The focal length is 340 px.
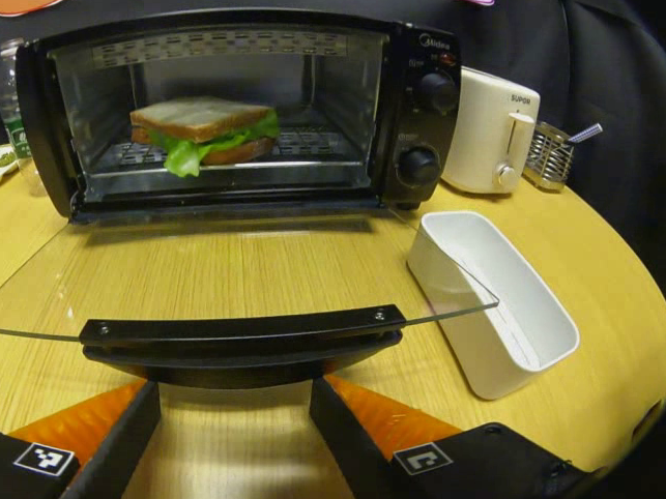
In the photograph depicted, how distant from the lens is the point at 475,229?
25.1 cm

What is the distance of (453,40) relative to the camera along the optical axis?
201 mm

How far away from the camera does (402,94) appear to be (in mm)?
223

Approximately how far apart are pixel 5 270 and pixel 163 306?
0.164 meters

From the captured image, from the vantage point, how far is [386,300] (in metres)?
0.238

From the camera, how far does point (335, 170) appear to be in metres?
0.282

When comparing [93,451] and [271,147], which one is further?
[271,147]

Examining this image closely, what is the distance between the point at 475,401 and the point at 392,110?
0.785 feet

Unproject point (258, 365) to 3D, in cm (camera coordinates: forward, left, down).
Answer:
(10.8, 2.4, 4.7)

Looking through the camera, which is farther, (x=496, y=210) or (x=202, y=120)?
(x=496, y=210)

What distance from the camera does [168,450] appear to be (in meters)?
0.123

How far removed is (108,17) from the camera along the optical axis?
1.171 feet

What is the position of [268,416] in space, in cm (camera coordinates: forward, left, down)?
(15.3, 2.8, 10.1)

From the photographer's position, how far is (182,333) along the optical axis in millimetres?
98

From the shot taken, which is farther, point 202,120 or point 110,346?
point 202,120

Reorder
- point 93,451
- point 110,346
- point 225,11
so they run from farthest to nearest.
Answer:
point 225,11 → point 110,346 → point 93,451

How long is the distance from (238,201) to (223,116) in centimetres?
8.5

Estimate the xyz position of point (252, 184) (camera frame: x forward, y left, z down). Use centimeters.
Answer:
(26.4, 6.6, -6.1)

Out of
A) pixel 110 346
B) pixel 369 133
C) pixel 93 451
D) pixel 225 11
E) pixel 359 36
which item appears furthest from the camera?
pixel 369 133

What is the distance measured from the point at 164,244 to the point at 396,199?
0.207 metres

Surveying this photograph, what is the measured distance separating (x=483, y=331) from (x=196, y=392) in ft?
0.555

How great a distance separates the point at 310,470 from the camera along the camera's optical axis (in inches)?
5.21

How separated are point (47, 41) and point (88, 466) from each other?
272mm
